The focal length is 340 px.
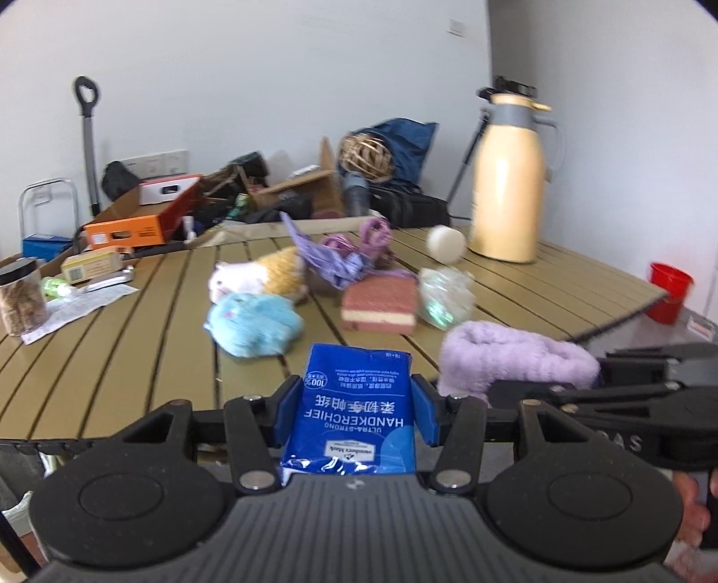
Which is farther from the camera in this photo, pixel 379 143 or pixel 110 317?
pixel 379 143

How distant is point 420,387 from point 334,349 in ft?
0.163

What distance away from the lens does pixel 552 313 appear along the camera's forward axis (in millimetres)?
377

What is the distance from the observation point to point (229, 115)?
1.024m

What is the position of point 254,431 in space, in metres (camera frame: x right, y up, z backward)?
(-0.027, -0.034, -0.080)

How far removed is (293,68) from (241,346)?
120.3cm

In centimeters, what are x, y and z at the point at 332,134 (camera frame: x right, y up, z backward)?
(-9.6, 63.6, -118.0)

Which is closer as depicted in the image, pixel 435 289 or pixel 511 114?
pixel 435 289

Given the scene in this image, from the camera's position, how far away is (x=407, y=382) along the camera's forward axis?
146 mm

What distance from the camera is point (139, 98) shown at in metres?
0.861

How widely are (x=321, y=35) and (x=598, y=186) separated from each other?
6.721ft

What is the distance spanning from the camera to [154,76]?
0.851 meters

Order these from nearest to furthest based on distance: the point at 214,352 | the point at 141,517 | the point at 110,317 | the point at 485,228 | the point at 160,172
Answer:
the point at 141,517
the point at 214,352
the point at 110,317
the point at 485,228
the point at 160,172

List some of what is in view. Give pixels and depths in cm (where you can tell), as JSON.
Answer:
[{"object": "slatted table", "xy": [135, 359], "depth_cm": 27.5}, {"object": "blue handkerchief tissue pack", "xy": [357, 415], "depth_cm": 13.1}, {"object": "jar", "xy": [20, 298]}, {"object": "red bucket", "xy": [676, 281]}]

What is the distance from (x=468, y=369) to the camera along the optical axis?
0.180 metres

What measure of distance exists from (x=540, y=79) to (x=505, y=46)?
505 mm

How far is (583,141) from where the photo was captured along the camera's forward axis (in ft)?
6.042

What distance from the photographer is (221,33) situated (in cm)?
87.7
